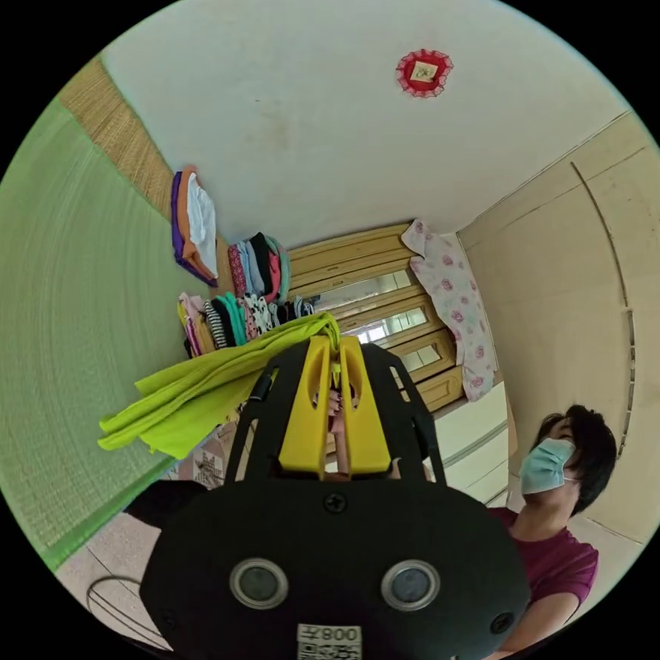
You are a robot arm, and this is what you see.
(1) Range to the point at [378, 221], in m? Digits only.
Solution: 2.27
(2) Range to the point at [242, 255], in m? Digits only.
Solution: 1.70
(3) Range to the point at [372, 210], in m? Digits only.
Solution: 2.02
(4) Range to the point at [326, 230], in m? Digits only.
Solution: 2.20
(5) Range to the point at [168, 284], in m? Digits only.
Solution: 0.71
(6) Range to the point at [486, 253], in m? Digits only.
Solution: 2.63
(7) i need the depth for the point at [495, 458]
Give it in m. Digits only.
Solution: 2.14
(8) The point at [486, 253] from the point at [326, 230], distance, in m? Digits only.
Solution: 2.52
